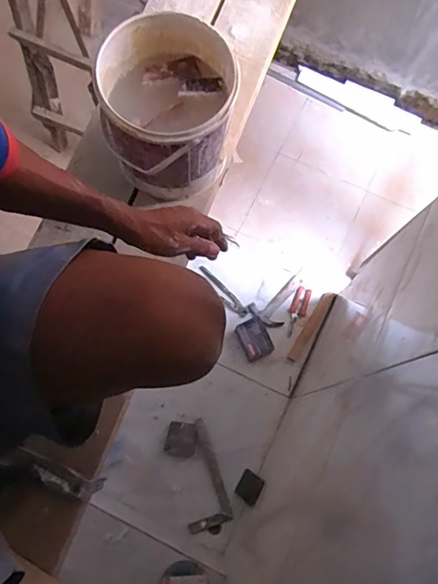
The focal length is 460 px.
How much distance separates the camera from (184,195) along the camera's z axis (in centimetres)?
74.3

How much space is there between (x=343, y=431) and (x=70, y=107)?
2.051 meters

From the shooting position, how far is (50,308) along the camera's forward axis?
0.376 metres

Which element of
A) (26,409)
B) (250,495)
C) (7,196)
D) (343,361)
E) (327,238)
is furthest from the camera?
(327,238)

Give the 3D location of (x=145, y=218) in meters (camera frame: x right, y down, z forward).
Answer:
(-0.088, -0.088, 0.556)

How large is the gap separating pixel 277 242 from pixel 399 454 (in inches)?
52.19

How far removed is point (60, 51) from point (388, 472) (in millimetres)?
1927

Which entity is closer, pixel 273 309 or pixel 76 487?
pixel 76 487

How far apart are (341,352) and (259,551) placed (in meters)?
0.647

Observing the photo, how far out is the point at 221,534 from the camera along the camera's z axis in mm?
1346

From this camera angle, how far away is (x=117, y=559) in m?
1.126

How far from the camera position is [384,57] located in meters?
2.495

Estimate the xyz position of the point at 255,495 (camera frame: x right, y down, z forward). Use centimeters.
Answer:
(10.3, 58.0, 130.4)

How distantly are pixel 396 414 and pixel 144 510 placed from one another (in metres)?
0.810

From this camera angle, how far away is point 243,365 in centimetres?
151.1

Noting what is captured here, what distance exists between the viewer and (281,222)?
245.5 centimetres

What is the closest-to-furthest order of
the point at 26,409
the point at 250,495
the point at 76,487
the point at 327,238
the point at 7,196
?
the point at 26,409 < the point at 7,196 < the point at 76,487 < the point at 250,495 < the point at 327,238

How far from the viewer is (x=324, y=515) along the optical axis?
131.4 centimetres

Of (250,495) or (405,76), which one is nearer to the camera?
(250,495)

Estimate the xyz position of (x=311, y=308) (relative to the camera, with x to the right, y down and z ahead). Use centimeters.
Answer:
(31.2, 5.7, 156.5)

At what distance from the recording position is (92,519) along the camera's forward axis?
118.9cm

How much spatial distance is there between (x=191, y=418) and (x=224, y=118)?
1.085 meters

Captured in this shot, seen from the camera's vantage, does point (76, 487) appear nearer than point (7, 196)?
No
